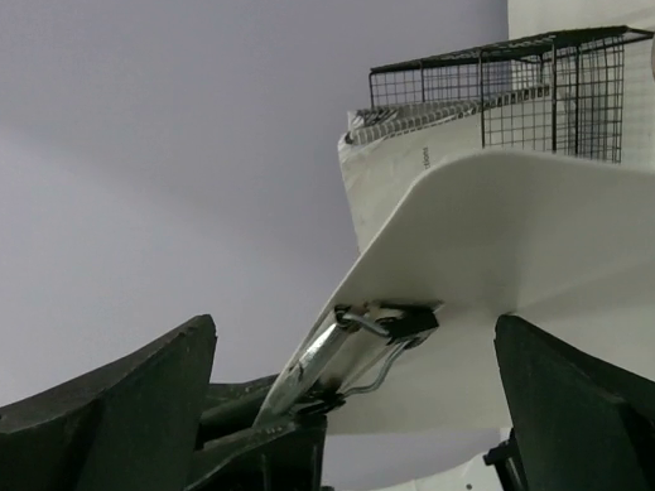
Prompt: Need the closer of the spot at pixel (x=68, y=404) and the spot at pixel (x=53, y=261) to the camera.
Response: It's the spot at pixel (x=68, y=404).

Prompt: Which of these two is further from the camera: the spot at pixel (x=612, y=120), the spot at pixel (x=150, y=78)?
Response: The more distant is the spot at pixel (x=150, y=78).

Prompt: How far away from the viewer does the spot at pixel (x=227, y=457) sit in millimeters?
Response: It's roughly 208 mm from the lens.

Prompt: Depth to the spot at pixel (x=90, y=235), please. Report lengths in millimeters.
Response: It's about 750 mm away.

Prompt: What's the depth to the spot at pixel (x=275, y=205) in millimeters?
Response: About 776 mm from the camera.

